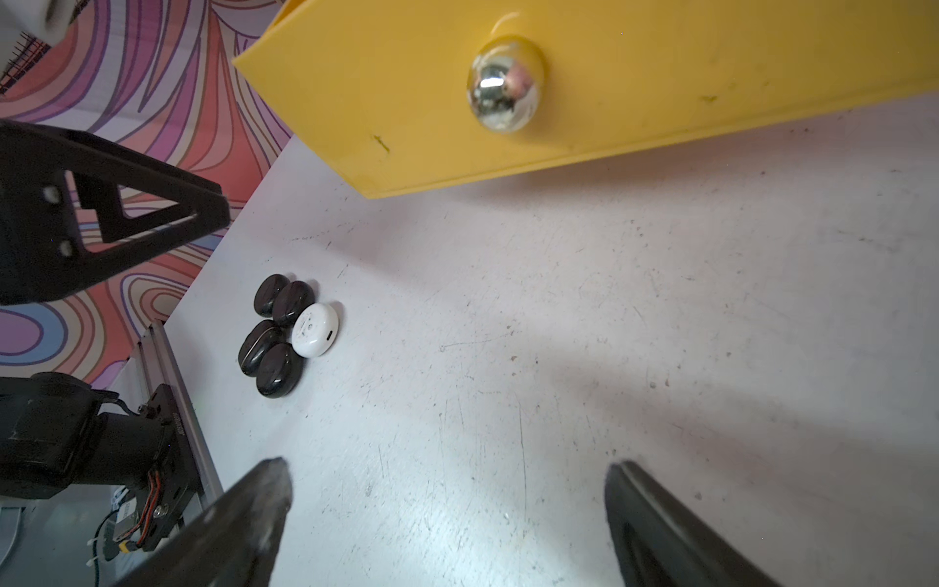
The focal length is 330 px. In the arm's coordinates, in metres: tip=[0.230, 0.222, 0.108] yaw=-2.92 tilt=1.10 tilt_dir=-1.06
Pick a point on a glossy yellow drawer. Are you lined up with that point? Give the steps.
Glossy yellow drawer: at (660, 72)
Where the gripper would land, going straight down: (548, 497)
Gap right in the image ≈ 0.078 m
Gap up in the image ≈ 0.087 m
Image right, in the arm's axes = (cos(yaw), sin(yaw)) = (cos(-2.92), sin(-2.92)) = (-0.976, -0.220)
Image up, in the arm's axes = (-sin(yaw), cos(yaw)) = (0.220, -0.976)
Move = gap right * image right + gap up * image up = 0.078 * (-0.976, -0.220) + 0.087 * (0.220, -0.976) = (-0.057, -0.102) m
Goal = tip + move = (0.230, 0.222) + (-0.057, -0.102) = (0.173, 0.120) m
Length of the move = sqrt((-0.057)^2 + (-0.102)^2) = 0.117 m
Lined up (within 0.02 m)? 0.117 >= 0.02, so no
